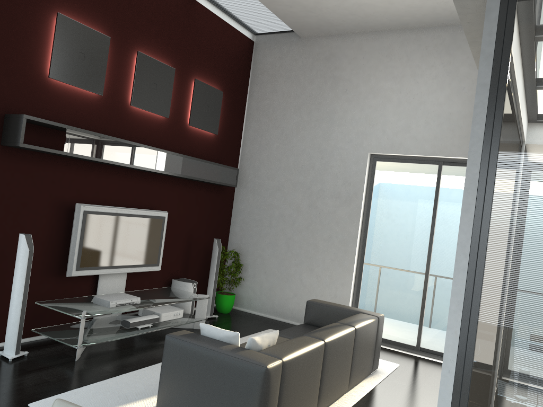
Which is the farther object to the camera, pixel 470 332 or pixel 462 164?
pixel 462 164

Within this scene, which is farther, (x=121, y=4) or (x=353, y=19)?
(x=353, y=19)

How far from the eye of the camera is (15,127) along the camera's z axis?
4.40 meters

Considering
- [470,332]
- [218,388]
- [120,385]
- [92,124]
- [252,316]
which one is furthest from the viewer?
[252,316]

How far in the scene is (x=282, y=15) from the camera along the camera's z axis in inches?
266

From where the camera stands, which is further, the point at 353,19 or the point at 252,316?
the point at 252,316

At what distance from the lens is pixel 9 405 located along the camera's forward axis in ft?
11.5

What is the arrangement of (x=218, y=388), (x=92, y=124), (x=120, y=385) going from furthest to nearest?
(x=92, y=124) > (x=120, y=385) > (x=218, y=388)

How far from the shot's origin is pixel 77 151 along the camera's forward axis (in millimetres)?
4897

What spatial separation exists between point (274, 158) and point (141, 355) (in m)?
3.82

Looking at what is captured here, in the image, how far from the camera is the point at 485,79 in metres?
1.88

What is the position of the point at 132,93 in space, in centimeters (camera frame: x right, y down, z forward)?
(-170, -135, 577)

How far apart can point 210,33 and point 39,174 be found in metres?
3.41

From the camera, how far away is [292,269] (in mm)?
7312

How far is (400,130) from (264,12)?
2.67 meters

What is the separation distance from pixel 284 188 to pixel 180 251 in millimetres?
1903

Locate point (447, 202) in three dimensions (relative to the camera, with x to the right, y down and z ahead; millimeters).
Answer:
(2389, -11, 6372)

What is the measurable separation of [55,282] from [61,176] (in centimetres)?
117

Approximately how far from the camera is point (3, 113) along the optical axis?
4493 millimetres

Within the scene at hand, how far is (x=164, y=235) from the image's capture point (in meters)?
6.31

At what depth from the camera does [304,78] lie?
7461 mm

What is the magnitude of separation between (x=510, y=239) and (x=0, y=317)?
15.5ft

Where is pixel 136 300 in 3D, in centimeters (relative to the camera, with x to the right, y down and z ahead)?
(-154, 110, 535)
